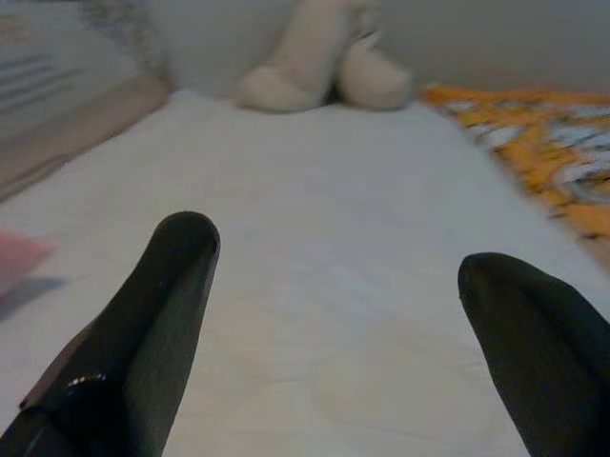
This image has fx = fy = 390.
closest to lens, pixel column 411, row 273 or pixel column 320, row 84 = pixel column 411, row 273
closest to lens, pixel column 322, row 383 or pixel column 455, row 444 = pixel column 455, row 444
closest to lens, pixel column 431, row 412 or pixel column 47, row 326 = pixel column 431, row 412
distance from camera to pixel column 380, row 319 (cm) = 35.0
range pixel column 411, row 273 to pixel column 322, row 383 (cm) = 17.2
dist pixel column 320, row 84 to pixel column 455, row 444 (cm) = 90.6
